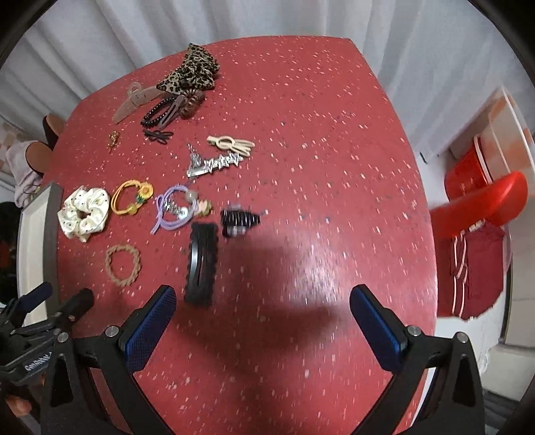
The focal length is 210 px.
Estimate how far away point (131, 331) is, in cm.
6.5
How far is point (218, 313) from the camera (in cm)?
18.4
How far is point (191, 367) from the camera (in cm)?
17.2
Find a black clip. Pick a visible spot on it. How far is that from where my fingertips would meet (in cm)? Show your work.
Where the fingertips would meet: at (263, 285), depth ≈ 12.9 cm
Black clip: at (201, 263), depth ≈ 19.0 cm
Forward = object depth - fingertip depth = 19.0 - 12.9 = 6.1 cm
Right of the fingertips ≈ -5.8 cm
Down from the fingertips ≈ -0.4 cm
Total distance = √(forward² + right² + down²) = √(6.1² + (-5.8)² + (-0.4)²) = 8.4 cm
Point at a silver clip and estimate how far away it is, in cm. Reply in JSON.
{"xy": [214, 162], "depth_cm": 21.3}
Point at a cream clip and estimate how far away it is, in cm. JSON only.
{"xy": [231, 144], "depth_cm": 22.1}
